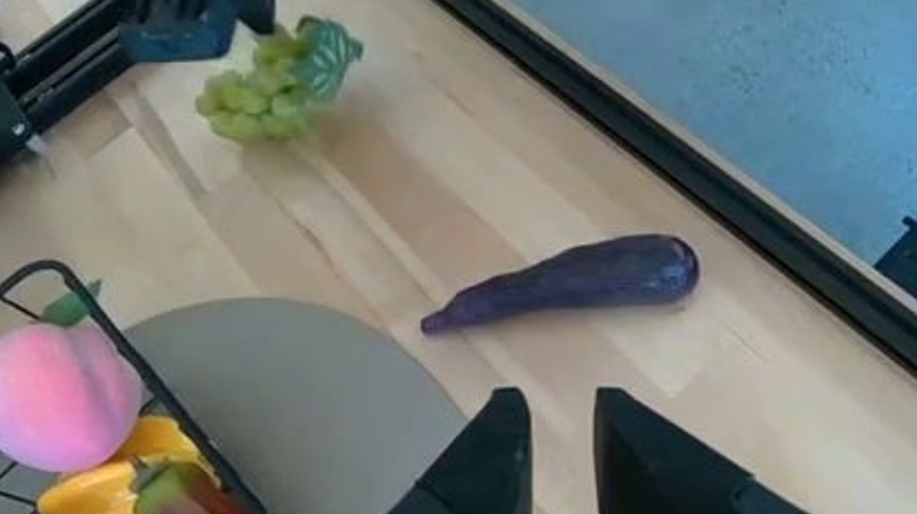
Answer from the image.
Question: For alignment with the pink peach, what lateral step should the arm take?
1) 8.8 in left 2) 8.8 in right
Answer: 1)

Question: How far away from the fingertips is the eggplant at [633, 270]?
1) 6.9 in 2) 12.0 in 3) 20.8 in 4) 36.2 in
Answer: 2)

Question: Going 7 in along the direction the fingers point: short of the pink peach still?
1) Yes 2) No
Answer: 1)

